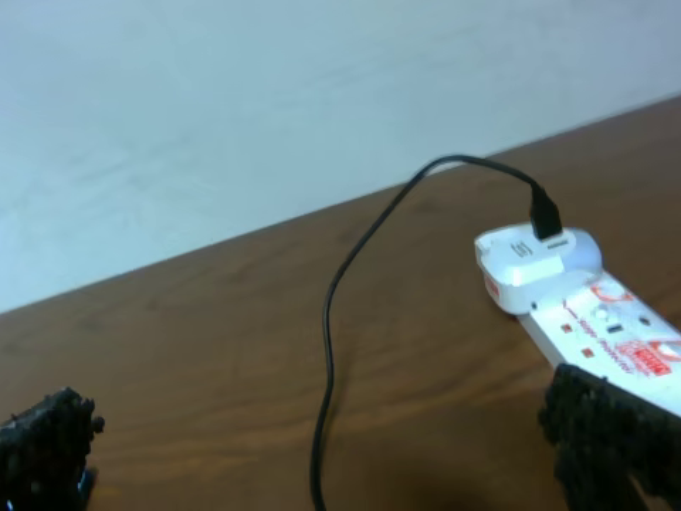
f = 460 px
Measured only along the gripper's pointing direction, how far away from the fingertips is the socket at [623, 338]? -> Roughly 0.146 meters.
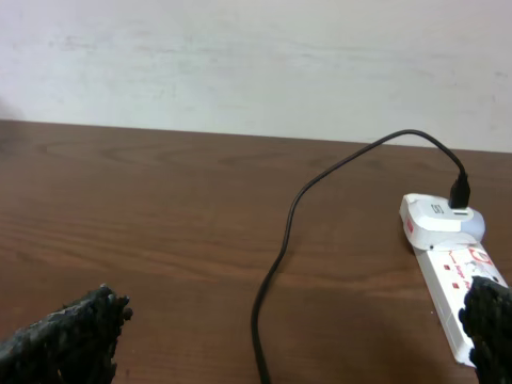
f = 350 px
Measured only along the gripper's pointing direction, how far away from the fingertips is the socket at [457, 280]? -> Roughly 0.169 meters.
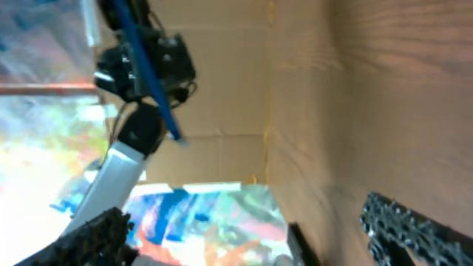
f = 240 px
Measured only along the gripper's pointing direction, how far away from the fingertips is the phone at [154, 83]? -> Roughly 0.198 meters.
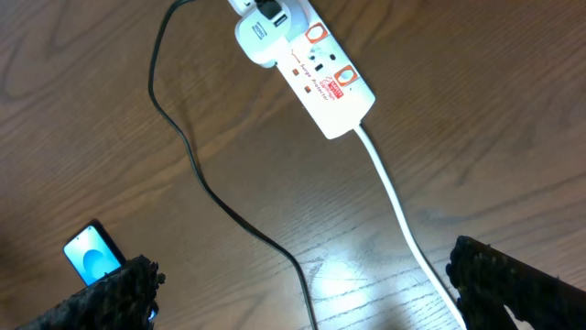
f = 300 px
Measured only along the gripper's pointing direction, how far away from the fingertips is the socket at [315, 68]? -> Roughly 0.251 meters.
